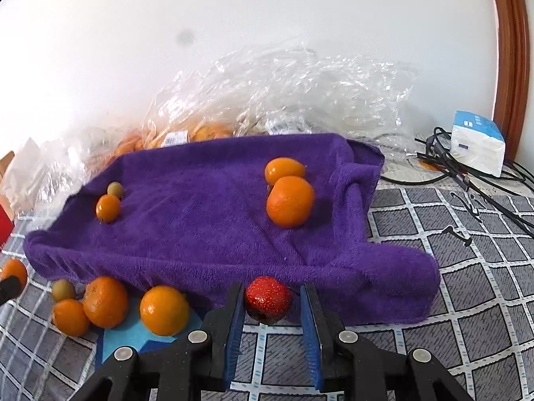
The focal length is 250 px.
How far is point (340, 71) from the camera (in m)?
0.29
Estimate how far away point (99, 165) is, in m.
0.33
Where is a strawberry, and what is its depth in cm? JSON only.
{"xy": [268, 299], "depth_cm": 10.5}
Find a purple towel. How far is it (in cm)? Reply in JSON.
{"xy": [208, 235], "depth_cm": 21.1}
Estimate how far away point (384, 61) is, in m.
0.25
